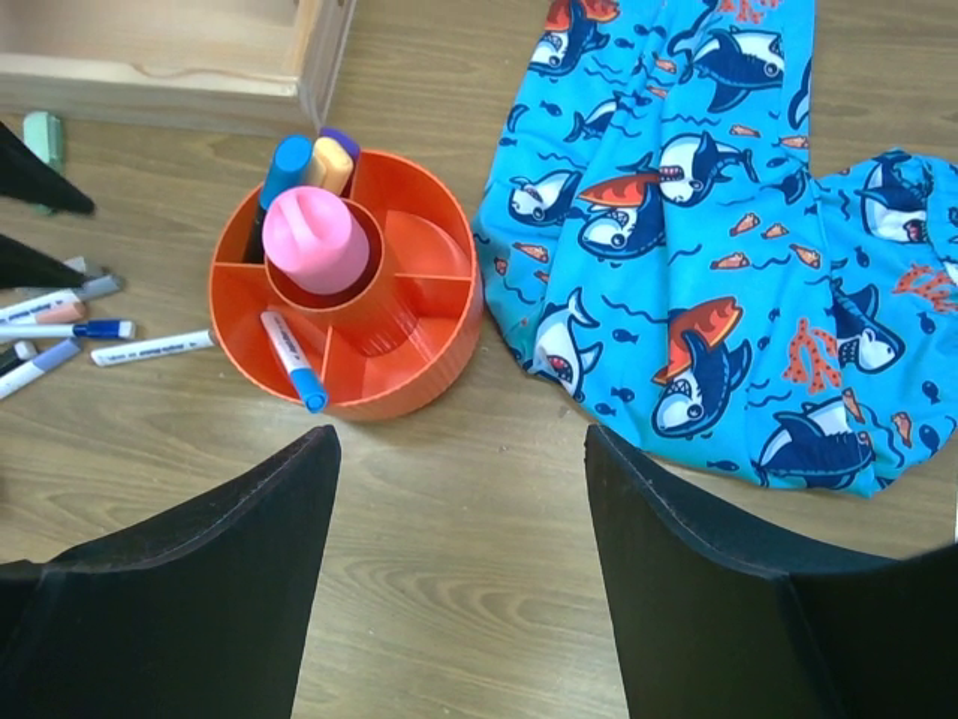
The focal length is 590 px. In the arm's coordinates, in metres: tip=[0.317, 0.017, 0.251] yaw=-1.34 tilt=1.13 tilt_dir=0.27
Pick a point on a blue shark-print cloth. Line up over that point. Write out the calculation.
Blue shark-print cloth: pixel (750, 313)
Where the gripper would land: (506, 488)
Offset right in the picture ~ 0.148 m
Offset up in the picture ~ 0.097 m
Picture right, in the arm's axes = (cos(yaw), sin(yaw)) = (cos(-1.34), sin(-1.34)) = (0.229, -0.973)
Picture up, in the arm's axes = (-sin(yaw), cos(yaw)) = (0.973, 0.229)
Move = offset right * picture right + offset up * picture up = 0.148 * (0.229, -0.973) + 0.097 * (0.973, 0.229) = (0.128, -0.122) m
Goal = tip + move = (0.317, 0.017) + (0.128, -0.122) = (0.445, -0.105) m
Length of the move = sqrt(0.128**2 + (-0.122)**2) = 0.177 m
Lined up before the move (within 0.02 m)? 0.177 >= 0.02, so no
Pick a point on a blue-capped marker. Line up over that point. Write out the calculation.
Blue-capped marker: pixel (294, 153)
Where the gripper would land: (506, 488)
Offset right in the picture ~ -0.091 m
Offset up in the picture ~ 0.148 m
Picture right, in the arm's axes = (cos(yaw), sin(yaw)) = (cos(-1.34), sin(-1.34)) = (0.229, -0.973)
Picture up, in the arm's axes = (-sin(yaw), cos(yaw)) = (0.973, 0.229)
Move = offset right * picture right + offset up * picture up = -0.091 * (0.229, -0.973) + 0.148 * (0.973, 0.229) = (0.123, 0.122) m
Goal = tip + move = (0.317, 0.017) + (0.123, 0.122) = (0.440, 0.139) m
Length of the move = sqrt(0.123**2 + 0.122**2) = 0.173 m
Lined up before the move (within 0.02 m)? 0.173 >= 0.02, so no
